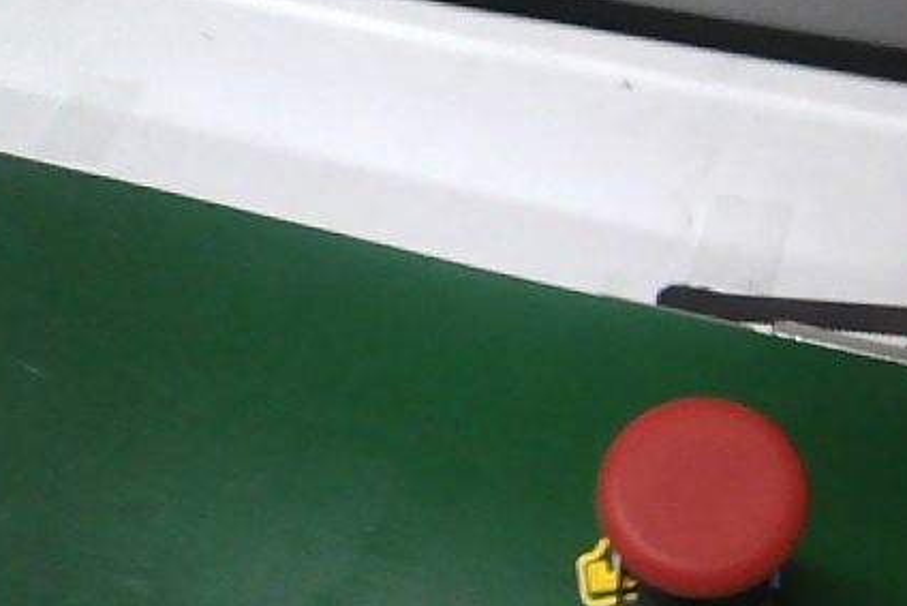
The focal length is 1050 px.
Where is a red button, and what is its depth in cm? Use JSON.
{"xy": [702, 478], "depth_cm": 19.7}
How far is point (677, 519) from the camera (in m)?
0.195
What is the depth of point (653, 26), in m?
0.431
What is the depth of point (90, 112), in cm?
44.3
